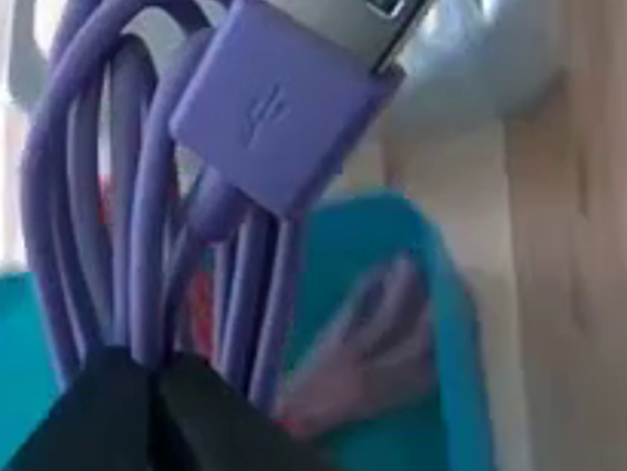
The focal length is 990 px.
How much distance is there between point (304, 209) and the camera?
104 millimetres

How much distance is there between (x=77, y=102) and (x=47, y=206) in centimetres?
1.2

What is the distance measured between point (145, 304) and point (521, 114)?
0.29m

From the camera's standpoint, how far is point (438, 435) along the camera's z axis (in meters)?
0.35

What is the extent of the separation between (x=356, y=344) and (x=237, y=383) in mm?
245

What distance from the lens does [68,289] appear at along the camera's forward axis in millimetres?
105

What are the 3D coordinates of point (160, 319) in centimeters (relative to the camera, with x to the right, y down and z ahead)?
(-1.6, 0.9, 10.2)

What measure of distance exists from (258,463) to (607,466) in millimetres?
277

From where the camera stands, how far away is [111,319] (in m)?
0.11

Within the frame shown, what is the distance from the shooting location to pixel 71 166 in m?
0.10

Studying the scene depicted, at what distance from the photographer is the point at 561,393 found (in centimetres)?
34.7

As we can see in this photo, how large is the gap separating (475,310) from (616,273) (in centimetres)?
4.5

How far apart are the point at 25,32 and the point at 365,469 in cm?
21.5

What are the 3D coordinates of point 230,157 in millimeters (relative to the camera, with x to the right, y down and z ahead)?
(-8, -8, 101)

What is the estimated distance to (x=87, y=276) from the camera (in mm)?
105

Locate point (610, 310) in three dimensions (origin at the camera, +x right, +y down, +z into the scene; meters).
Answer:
(0.090, 0.024, 0.348)

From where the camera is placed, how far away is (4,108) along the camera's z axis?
485 mm

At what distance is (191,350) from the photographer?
0.11 meters
